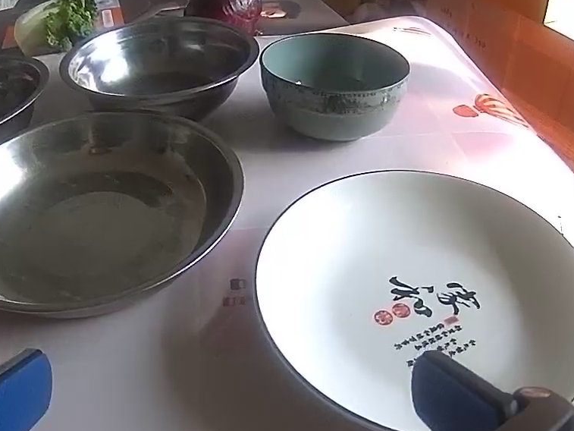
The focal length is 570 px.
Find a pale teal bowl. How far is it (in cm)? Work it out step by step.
Pixel: (307, 97)
Edge pixels: (264, 86), (405, 86)
Apparent size = 405 − 264 = 141 px
Real size ≈ 10.1 cm
Depth = focal length × real size / apparent size = 570 × 10.1 / 141 = 40.8 cm
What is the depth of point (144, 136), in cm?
39.3
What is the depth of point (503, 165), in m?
0.395
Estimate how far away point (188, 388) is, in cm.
26.5
